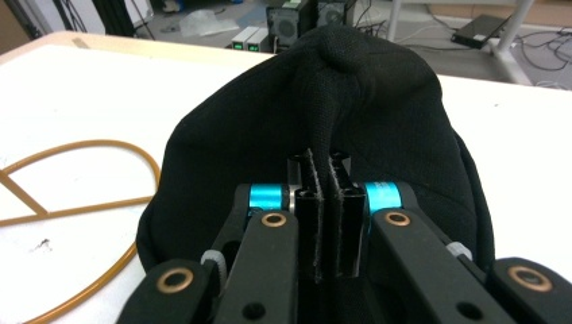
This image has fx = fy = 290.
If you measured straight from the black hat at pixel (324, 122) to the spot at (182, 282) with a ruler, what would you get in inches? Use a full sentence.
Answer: The real-world distance between the black hat at pixel (324, 122) and the spot at (182, 282) is approximately 2.5 inches.
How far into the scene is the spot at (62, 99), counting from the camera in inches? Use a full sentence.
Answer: The camera sees the spot at (62, 99) at a depth of 12.7 inches.
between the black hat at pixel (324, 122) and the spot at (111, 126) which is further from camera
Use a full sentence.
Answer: Between the black hat at pixel (324, 122) and the spot at (111, 126), the one lying at greater depth is the spot at (111, 126).
